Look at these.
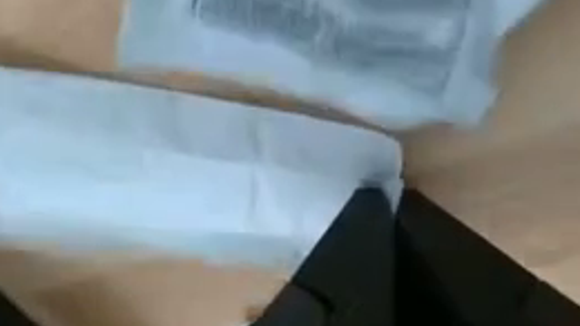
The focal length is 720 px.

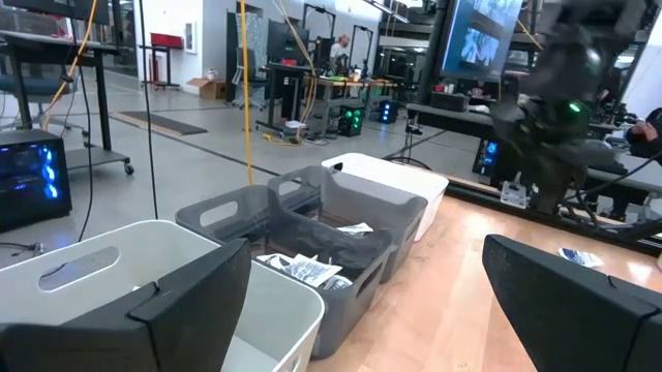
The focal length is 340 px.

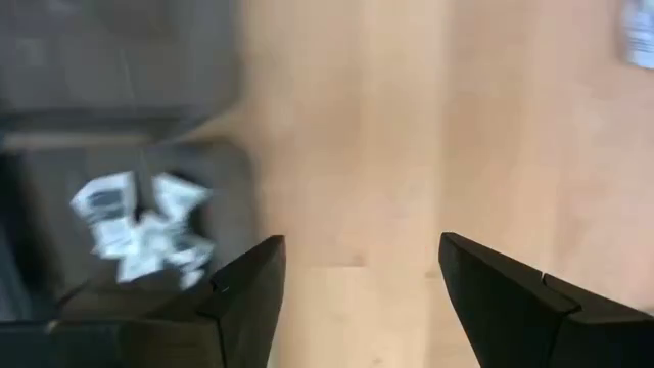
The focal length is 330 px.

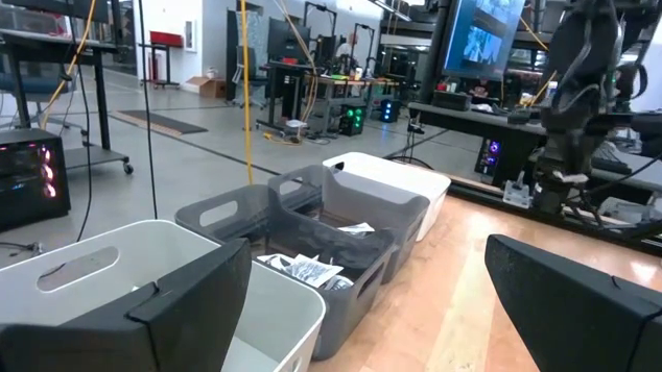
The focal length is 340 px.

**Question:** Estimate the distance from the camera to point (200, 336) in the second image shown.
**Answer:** 7.5 cm

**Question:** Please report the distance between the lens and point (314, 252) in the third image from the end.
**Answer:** 40.3 cm

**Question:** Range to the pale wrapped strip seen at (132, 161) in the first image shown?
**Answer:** 11.6 cm

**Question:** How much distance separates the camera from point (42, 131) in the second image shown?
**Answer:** 167.5 cm

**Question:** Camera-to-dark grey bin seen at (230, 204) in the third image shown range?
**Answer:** 22.4 cm

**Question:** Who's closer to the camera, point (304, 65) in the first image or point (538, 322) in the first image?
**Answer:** point (538, 322) in the first image

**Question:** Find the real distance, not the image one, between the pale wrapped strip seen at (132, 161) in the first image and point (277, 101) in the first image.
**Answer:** 2.8 cm

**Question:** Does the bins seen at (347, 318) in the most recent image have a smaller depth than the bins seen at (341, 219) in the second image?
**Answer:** yes

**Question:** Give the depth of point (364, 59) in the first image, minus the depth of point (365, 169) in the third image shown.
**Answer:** -11.5 cm

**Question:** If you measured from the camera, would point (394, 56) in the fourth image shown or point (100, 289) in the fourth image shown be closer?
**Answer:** point (100, 289) in the fourth image shown

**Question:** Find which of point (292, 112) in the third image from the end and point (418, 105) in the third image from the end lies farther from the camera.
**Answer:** point (292, 112) in the third image from the end

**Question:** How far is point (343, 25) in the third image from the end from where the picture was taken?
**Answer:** 419.8 cm

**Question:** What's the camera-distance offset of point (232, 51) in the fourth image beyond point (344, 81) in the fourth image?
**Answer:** 95.4 cm

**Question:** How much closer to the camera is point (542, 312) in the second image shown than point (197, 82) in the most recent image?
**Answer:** 459.4 cm

